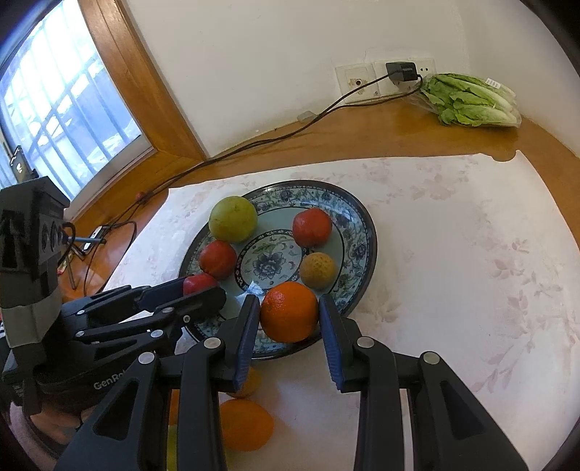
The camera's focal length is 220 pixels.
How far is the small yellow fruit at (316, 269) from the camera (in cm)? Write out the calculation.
True size ≈ 2.4 cm
Opposite edges: (304, 257), (330, 283)
Apparent size = √((330 − 304)² + (283 − 257)²) = 37 px
Depth = focal length × true size ÷ apparent size = 220 × 2.4 ÷ 37 = 14.3 cm
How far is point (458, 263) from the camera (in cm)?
13.0
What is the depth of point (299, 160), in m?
0.32
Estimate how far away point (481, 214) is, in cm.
14.3
